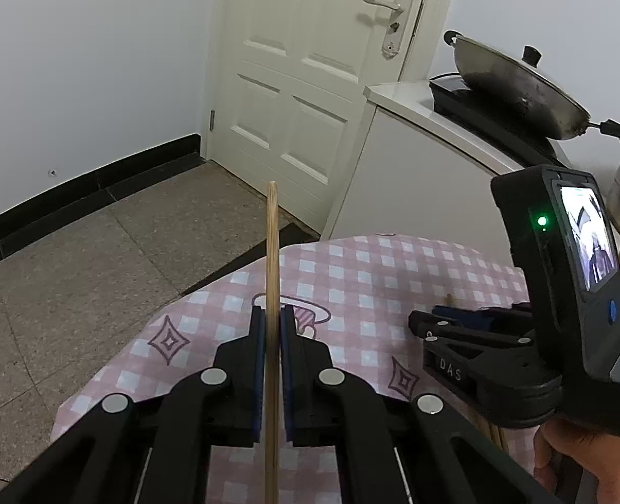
depth to the spot at pixel x=174, y=410: 6.4 cm
lens-to-spot at pixel x=281, y=237 distance: 130.7 cm
distance from camera to the spot at pixel x=200, y=80: 131.3 cm
the spot at pixel x=384, y=58 observed depth: 83.1 cm
the spot at pixel x=214, y=27 or the spot at pixel x=382, y=75 in front: The spot at pixel x=382, y=75
line length the spot at pixel x=382, y=75 to the spot at pixel x=384, y=58: 5.5 cm
